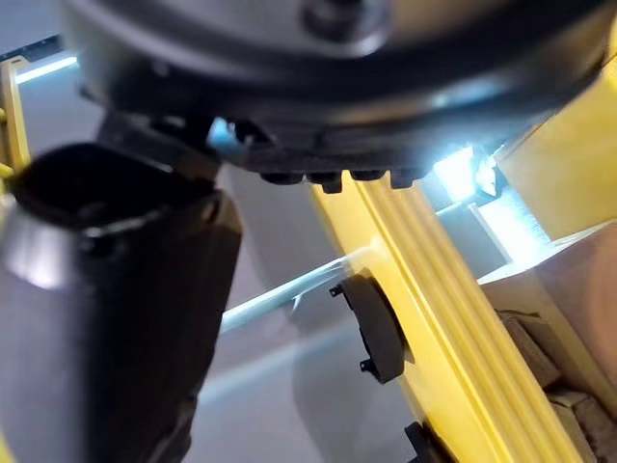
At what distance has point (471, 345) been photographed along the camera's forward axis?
0.610ft

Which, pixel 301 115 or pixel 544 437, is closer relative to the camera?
pixel 301 115

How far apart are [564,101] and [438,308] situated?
160 millimetres

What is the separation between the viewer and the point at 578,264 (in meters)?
0.434

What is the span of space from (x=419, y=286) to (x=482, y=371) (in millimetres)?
62

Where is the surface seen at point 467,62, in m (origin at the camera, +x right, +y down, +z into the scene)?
(0.022, -0.026, 0.043)

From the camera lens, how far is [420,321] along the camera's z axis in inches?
8.21

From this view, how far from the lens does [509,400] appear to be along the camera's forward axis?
0.589 feet

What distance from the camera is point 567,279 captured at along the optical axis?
16.96 inches

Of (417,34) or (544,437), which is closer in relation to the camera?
(417,34)

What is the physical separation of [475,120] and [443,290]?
0.165 meters

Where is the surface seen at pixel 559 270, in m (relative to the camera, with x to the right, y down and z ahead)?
(0.365, 0.048, 0.436)

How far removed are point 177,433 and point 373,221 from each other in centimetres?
17.3

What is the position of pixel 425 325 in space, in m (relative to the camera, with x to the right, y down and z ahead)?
(0.076, 0.060, 0.201)

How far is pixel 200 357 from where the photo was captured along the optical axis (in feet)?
0.231

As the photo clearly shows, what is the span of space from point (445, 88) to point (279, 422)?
901mm

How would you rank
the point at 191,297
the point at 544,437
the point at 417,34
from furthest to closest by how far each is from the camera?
1. the point at 544,437
2. the point at 191,297
3. the point at 417,34

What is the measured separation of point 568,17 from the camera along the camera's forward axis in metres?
0.042

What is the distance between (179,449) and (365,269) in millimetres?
281

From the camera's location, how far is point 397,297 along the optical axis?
0.246 m

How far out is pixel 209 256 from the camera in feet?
0.204

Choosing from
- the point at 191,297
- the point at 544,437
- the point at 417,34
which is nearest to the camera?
the point at 417,34
